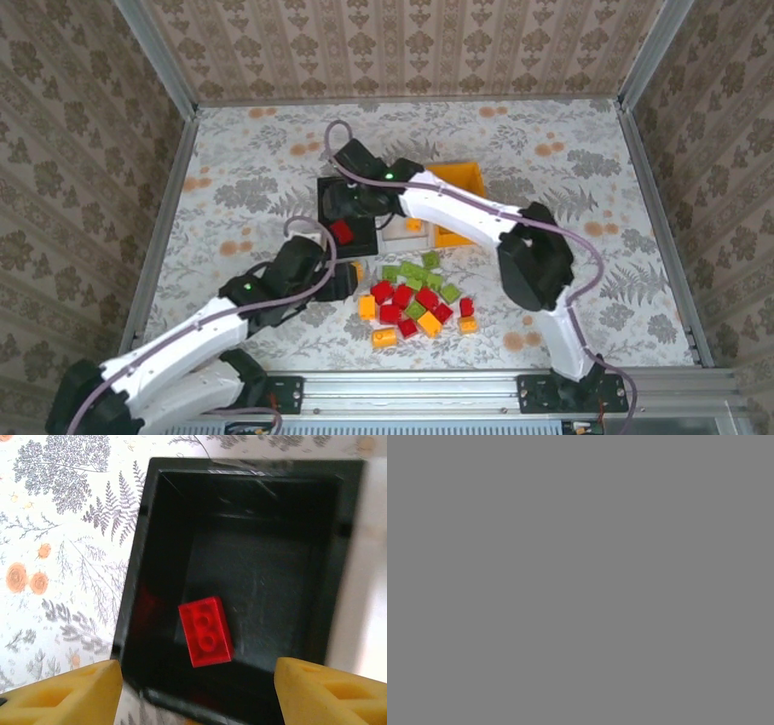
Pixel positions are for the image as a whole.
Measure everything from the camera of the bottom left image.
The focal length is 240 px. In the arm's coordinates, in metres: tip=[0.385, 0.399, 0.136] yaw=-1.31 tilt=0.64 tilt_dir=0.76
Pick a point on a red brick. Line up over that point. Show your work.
Red brick: pixel (205, 630)
Where the gripper would land: (242, 635)
Offset right in the image ≈ -0.025 m
Offset up in the image ≈ 0.007 m
Image right, in the arm's axes = (cos(yaw), sin(yaw)) = (cos(-1.31), sin(-1.31)) = (0.258, -0.966)
Image up, in the arm's axes = (-sin(yaw), cos(yaw)) = (0.966, 0.258)
Move = offset right × image right + offset up × image up = -0.025 × (0.258, -0.966) + 0.007 × (0.966, 0.258) = (0.000, 0.026) m
Goal = tip + move = (0.385, 0.399) + (0.000, 0.026) = (0.385, 0.425) m
Length of the move = √(0.000² + 0.026²) = 0.026 m
Lined up to begin with (within 0.02 m)? 0.026 ≥ 0.02, so no
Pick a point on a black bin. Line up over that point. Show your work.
Black bin: pixel (152, 556)
Where the gripper would land: (242, 635)
Offset right in the image ≈ -0.045 m
Offset up in the image ≈ 0.059 m
Image right, in the arm's axes = (cos(yaw), sin(yaw)) = (cos(-1.31), sin(-1.31)) = (0.258, -0.966)
Image up, in the arm's axes = (-sin(yaw), cos(yaw)) = (0.966, 0.258)
Move = offset right × image right + offset up × image up = -0.045 × (0.258, -0.966) + 0.059 × (0.966, 0.258) = (0.045, 0.059) m
Goal = tip + move = (0.385, 0.399) + (0.045, 0.059) = (0.430, 0.458) m
Length of the move = √(0.045² + 0.059²) = 0.074 m
Lined up to begin with (within 0.02 m)? 0.074 ≥ 0.02, so no
